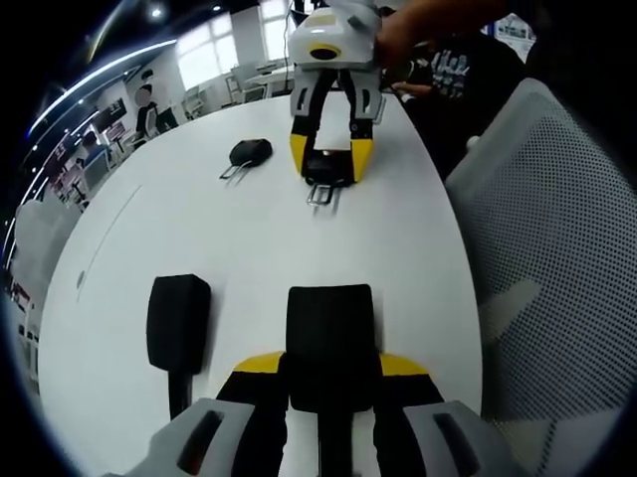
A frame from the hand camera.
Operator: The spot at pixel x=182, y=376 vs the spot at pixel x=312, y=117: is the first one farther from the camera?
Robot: No.
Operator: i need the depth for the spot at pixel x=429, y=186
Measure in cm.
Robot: 21.3
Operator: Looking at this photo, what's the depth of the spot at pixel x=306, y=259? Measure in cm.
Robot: 16.8
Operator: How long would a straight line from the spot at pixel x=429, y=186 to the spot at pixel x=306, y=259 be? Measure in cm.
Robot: 16.3
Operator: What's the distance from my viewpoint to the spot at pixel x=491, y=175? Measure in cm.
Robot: 15.4
